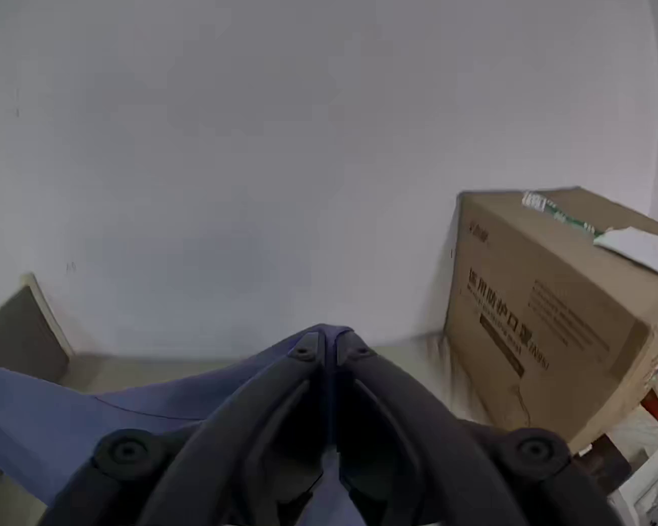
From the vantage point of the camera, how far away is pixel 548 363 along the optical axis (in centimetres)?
44.1

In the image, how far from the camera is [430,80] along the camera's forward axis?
571 millimetres

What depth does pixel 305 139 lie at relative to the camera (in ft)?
2.052

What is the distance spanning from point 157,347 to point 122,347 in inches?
6.76

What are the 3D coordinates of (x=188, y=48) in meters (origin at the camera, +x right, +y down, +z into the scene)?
(-0.332, -0.485, 0.480)

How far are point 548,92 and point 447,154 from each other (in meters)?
0.423

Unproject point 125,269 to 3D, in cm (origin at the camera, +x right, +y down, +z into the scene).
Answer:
(-62.1, 4.2, 74.1)

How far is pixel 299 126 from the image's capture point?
608mm

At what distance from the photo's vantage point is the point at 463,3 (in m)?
0.459

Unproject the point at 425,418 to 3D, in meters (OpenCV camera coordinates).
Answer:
(0.023, 0.039, 0.063)

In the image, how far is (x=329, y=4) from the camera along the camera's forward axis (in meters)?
0.462

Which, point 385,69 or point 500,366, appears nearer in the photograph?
point 385,69

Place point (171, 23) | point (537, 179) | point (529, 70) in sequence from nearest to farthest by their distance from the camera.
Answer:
1. point (171, 23)
2. point (529, 70)
3. point (537, 179)

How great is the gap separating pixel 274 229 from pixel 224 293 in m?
0.259

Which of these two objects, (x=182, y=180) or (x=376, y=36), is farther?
(x=182, y=180)

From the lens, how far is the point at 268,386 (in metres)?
0.080

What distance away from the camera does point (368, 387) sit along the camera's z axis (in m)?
0.079

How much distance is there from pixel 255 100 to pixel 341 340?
0.631 m

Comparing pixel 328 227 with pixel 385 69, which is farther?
pixel 328 227

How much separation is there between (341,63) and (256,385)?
0.671 m

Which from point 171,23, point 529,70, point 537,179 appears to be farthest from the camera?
point 537,179

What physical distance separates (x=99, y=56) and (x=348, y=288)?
0.969 metres

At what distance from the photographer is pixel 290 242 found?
2.468 ft
